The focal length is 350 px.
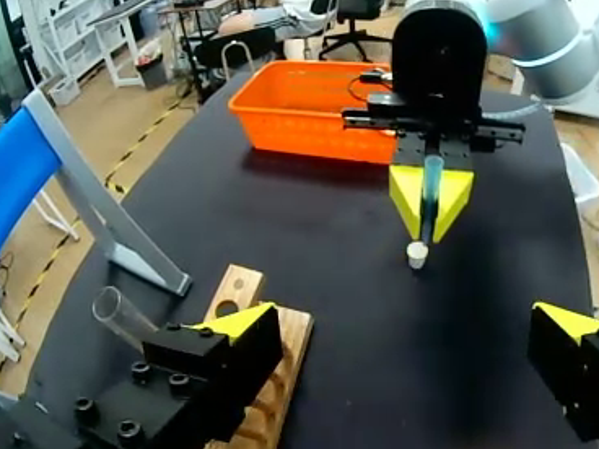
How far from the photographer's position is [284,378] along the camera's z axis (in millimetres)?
309

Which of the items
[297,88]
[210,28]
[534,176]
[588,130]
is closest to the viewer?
[534,176]

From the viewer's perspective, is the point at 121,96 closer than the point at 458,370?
No

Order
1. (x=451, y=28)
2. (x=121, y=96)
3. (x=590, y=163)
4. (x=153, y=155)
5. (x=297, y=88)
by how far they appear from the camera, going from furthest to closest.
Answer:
(x=121, y=96)
(x=153, y=155)
(x=590, y=163)
(x=297, y=88)
(x=451, y=28)

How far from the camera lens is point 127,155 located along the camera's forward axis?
2.096 metres

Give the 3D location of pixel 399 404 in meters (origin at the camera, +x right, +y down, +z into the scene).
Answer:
(0.080, 0.169, 0.281)

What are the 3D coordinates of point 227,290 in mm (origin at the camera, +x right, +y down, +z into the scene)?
(-66, 58, 298)

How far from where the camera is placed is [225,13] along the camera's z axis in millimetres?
2418

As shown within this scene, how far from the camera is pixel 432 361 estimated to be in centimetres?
29.7

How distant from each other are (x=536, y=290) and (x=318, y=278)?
243 millimetres

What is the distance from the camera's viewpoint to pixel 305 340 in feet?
1.088

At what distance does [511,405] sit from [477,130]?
254mm

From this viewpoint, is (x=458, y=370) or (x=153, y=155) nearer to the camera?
(x=458, y=370)

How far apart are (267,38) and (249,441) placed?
1233mm

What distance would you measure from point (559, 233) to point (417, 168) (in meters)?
0.289

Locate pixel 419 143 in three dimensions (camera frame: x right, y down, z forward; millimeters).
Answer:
(78, -53, 214)

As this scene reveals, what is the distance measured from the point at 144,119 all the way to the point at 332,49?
1532 millimetres

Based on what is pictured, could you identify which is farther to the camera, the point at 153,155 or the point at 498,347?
the point at 153,155

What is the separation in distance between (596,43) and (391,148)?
30.2 centimetres

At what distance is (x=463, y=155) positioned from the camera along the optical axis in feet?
0.652

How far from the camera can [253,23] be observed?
1688 mm

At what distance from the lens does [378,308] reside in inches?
13.66

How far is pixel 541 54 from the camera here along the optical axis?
0.863 ft
